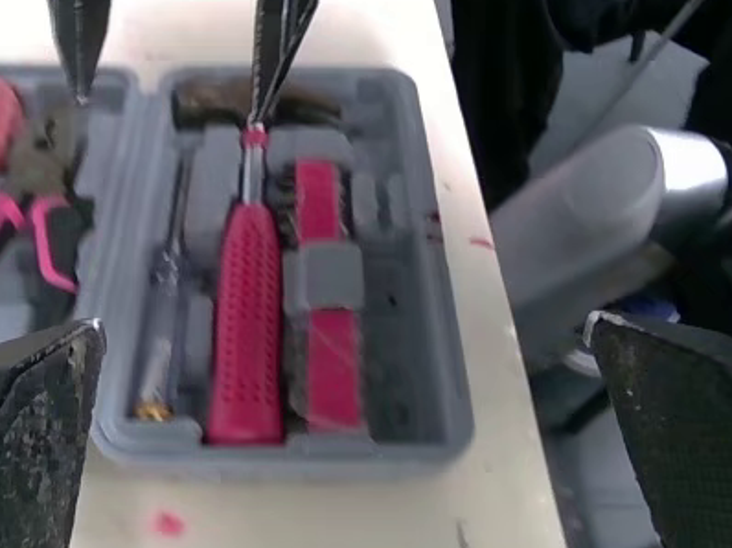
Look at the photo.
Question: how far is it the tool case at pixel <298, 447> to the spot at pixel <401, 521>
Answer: 4.0 cm

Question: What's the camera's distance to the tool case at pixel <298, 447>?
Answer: 21.6 cm

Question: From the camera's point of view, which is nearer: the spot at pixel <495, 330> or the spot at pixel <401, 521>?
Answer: the spot at pixel <401, 521>

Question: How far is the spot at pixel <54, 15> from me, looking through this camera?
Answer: 18.9 cm

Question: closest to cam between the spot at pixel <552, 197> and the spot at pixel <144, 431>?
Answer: the spot at pixel <144, 431>

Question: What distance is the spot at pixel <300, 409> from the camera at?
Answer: 22.9 cm

